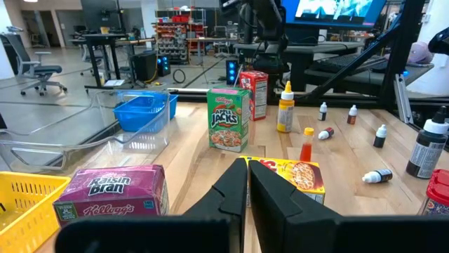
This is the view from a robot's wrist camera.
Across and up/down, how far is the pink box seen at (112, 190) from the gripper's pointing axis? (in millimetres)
Move the gripper 100 millimetres to the left and 51 millimetres down.

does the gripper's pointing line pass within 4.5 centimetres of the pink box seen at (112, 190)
nope

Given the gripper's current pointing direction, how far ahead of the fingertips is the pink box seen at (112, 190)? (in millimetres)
About 54 millimetres along the axis.

